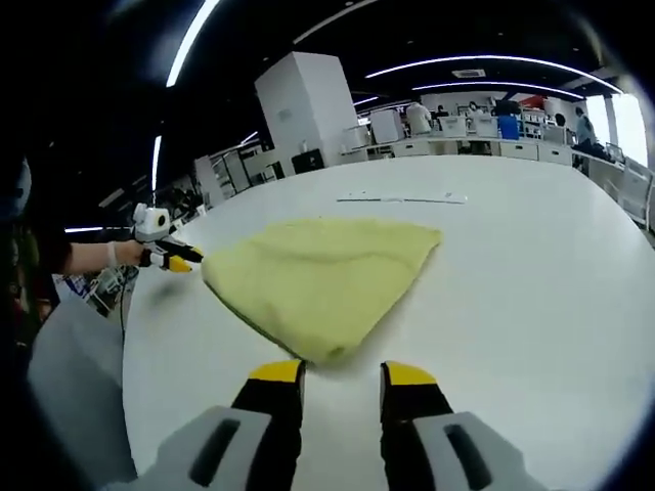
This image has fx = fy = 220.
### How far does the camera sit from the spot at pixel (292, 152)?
It's about 2.896 m away.

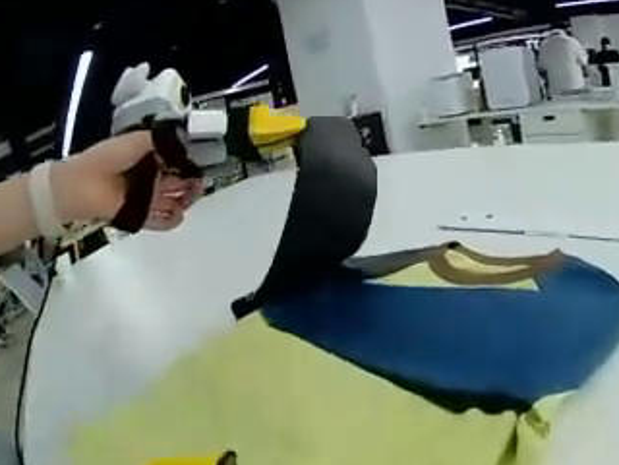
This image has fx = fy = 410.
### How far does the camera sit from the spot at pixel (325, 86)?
It's about 3.183 m away.

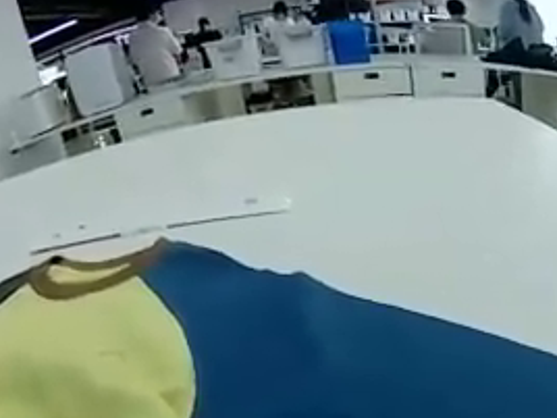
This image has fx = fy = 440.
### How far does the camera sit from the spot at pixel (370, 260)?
It's about 0.303 m away.

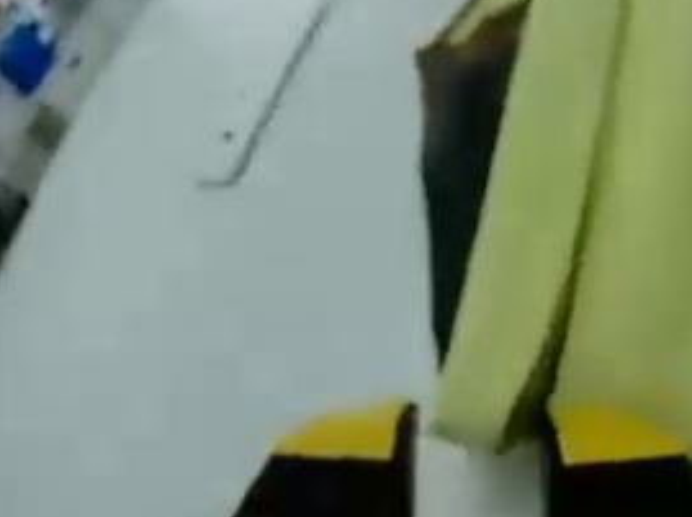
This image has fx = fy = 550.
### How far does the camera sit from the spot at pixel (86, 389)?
It's about 0.324 m away.

